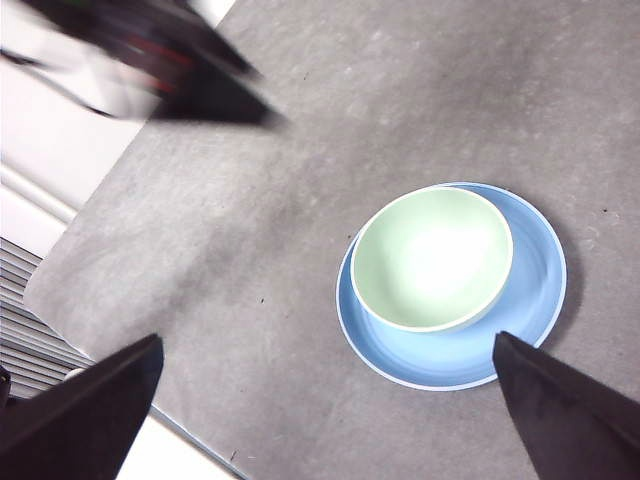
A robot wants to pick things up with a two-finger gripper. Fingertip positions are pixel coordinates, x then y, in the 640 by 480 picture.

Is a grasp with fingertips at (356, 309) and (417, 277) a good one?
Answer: Yes

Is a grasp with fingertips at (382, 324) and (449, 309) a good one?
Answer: No

